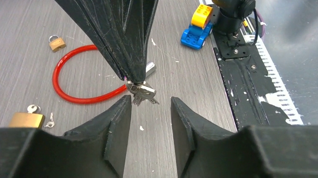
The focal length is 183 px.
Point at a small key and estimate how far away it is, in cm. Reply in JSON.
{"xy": [50, 121], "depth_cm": 39.3}
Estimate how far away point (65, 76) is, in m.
0.451
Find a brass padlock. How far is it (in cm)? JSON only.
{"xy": [27, 119], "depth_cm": 38.1}
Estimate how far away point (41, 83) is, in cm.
44.4
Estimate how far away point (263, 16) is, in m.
0.514
